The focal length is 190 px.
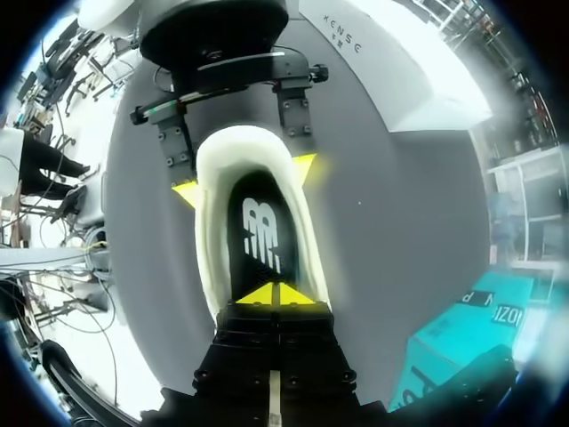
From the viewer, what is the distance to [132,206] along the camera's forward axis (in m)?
0.18

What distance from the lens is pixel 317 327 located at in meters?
0.07

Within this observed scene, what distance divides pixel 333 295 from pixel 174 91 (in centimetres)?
23.7

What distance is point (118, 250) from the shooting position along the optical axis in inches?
6.97

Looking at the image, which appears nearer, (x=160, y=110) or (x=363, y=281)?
(x=160, y=110)

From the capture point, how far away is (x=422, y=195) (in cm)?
20.1

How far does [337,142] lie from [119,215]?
0.29m

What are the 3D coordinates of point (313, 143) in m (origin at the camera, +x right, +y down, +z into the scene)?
(0.026, -0.054, 0.130)

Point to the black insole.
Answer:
(264, 235)

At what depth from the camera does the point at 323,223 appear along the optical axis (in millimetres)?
191

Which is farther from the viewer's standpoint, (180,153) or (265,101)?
(265,101)

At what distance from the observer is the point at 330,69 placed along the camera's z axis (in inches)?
8.22

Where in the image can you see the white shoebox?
(391, 62)

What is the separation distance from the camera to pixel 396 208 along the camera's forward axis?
19.7 centimetres

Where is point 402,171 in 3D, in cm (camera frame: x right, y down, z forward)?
(16.1, -5.8, 20.2)

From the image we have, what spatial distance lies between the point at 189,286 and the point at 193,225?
0.223ft

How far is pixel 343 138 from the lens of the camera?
20.0 centimetres

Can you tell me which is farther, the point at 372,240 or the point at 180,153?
the point at 372,240

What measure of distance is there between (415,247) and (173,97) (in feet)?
0.98
